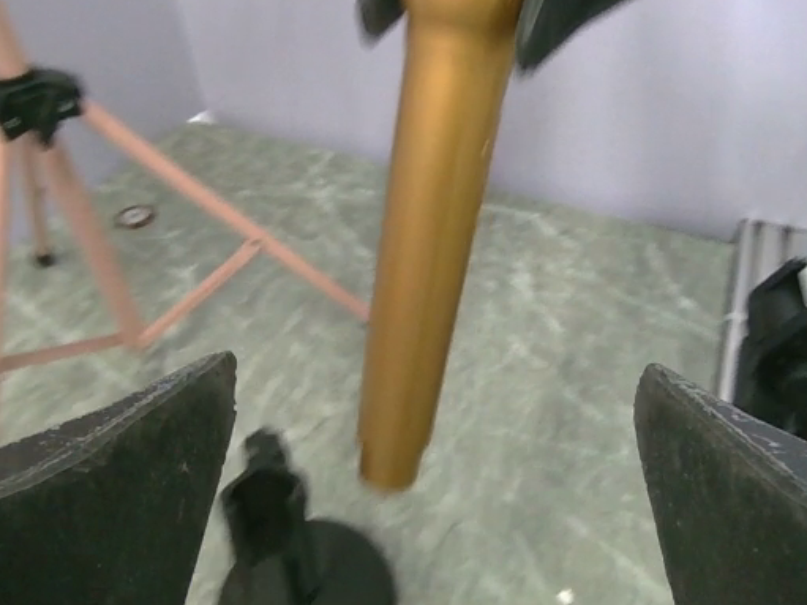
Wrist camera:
How far is it, along the gripper's heading, from the fingertips to the gold microphone at [439, 195] (inches)?
=> About 3.3 inches.
How far forward of the tool tip is the stand at [296, 582], along the tool axis (inches)?
=> About 1.5 inches.
In the left-right direction, how far is the stand at [296, 582] from the fingers (inches)?
=> 3.6 inches to the left to line up with the stand at [296, 582].
gripper axis vs the gold microphone at [439, 195]: inside 2 inches? Reply YES or NO.
=> YES
